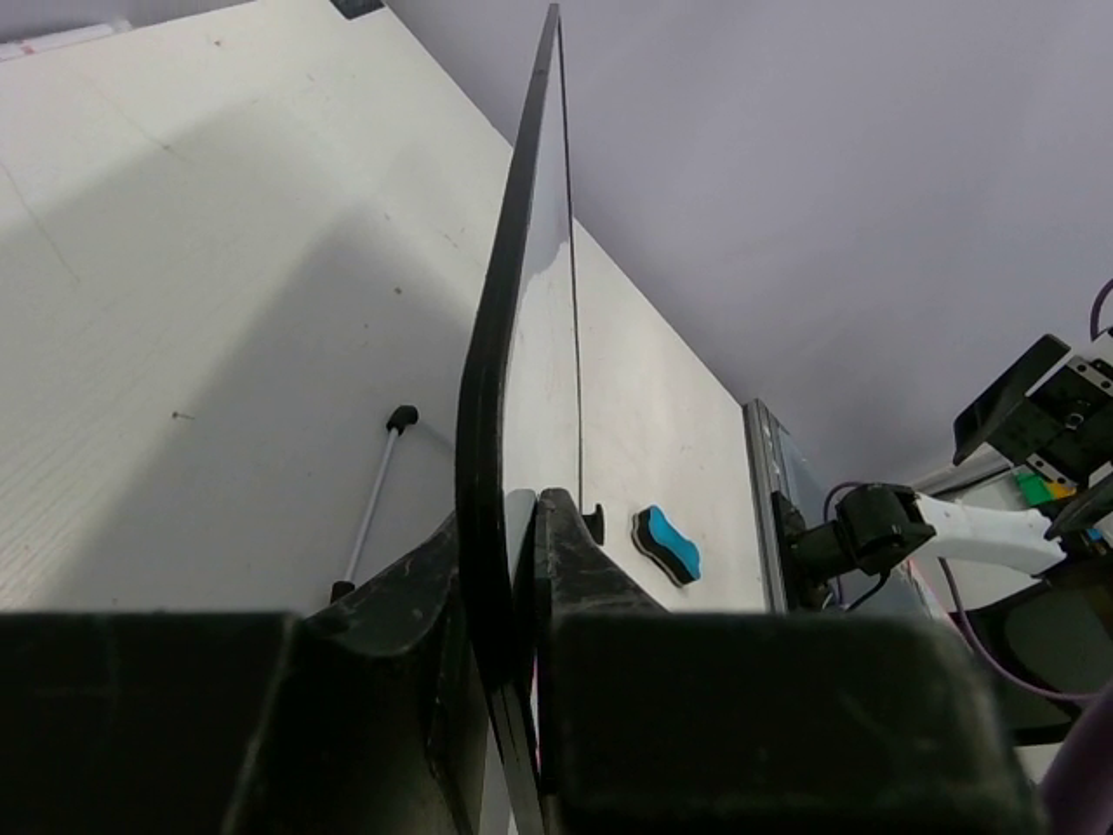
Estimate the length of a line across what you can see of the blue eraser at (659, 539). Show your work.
Physical size ≈ 7.5 cm
Edge pixels: (636, 515), (697, 579)
Size in pixels = √((697 - 636)² + (579 - 515)²) = 88 px
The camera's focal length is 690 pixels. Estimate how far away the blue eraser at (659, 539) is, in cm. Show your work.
Depth = focal length · physical size / size in pixels = 690 · 7.5 / 88 = 58.8 cm
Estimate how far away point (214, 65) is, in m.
0.451
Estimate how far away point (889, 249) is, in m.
0.857
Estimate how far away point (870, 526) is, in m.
0.734
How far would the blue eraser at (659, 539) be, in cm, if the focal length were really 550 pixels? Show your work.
Depth = focal length · physical size / size in pixels = 550 · 7.5 / 88 = 46.9 cm
